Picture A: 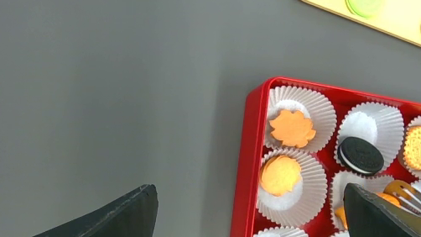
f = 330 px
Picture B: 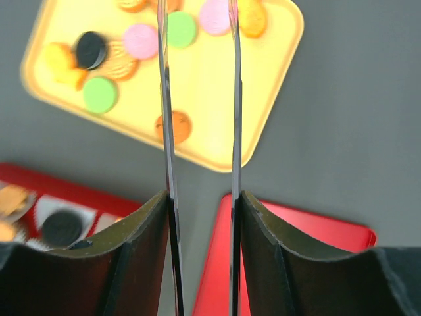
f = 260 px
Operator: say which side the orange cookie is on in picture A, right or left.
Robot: Right
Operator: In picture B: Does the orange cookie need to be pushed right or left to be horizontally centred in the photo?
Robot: Right
